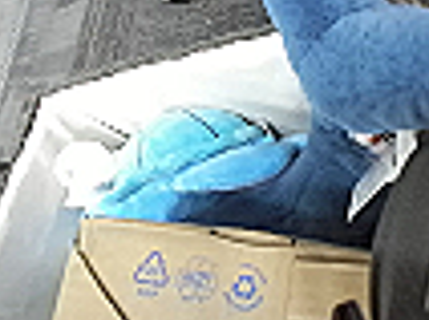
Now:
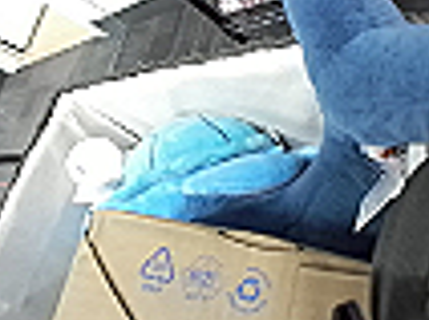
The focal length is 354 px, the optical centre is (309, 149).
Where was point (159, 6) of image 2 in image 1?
out of view
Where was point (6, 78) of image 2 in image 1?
out of view
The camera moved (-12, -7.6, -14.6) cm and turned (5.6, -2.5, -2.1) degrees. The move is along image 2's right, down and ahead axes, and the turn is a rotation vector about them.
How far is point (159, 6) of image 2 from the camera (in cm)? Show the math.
In image 1: out of view, so can't triangulate
Depth by eye ≈ 146.9 cm
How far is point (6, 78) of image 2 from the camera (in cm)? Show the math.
In image 1: out of view, so can't triangulate
Depth by eye ≈ 252.0 cm
